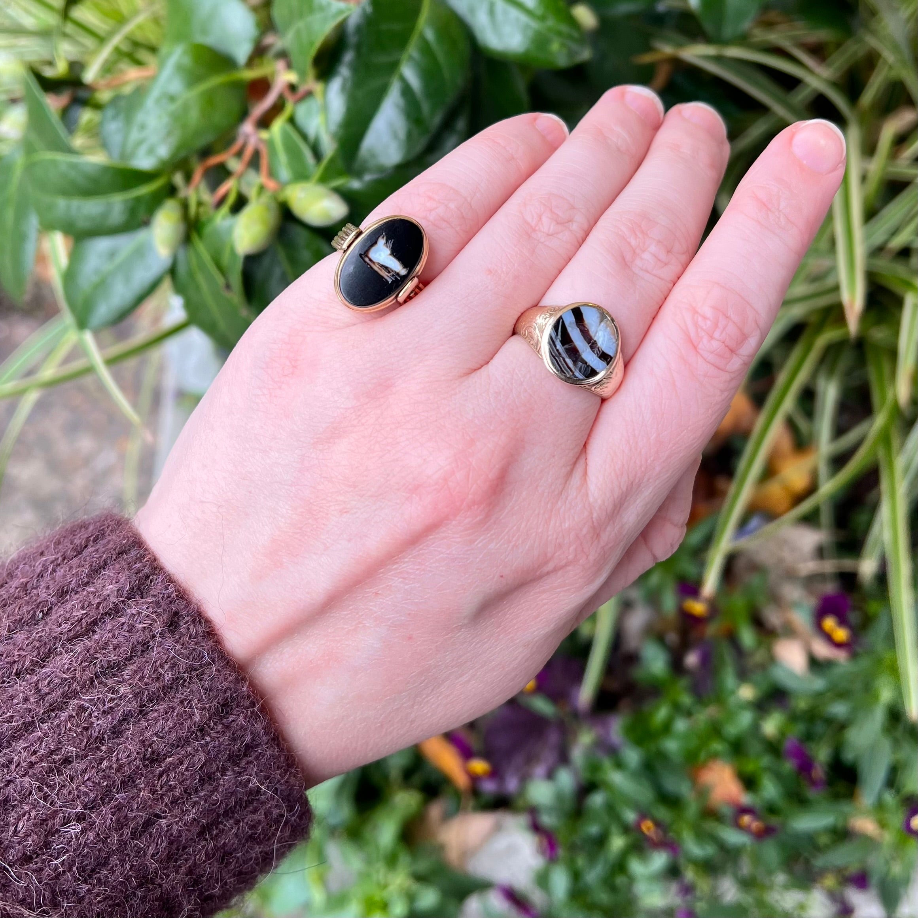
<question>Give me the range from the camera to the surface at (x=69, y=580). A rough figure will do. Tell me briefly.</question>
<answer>Depth: 20 cm.</answer>
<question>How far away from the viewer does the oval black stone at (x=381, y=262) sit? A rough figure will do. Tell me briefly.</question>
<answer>Roughly 18 cm from the viewpoint.</answer>
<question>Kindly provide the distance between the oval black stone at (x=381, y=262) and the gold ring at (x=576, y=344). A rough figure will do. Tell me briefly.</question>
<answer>Just about 4 cm.</answer>
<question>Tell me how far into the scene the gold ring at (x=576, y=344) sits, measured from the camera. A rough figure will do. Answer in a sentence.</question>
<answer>The gold ring at (x=576, y=344) sits about 18 cm away.</answer>
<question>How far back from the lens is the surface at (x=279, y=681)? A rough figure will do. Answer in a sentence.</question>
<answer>I'd say 20 cm.</answer>
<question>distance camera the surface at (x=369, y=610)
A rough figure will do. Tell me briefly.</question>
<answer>20 cm.</answer>
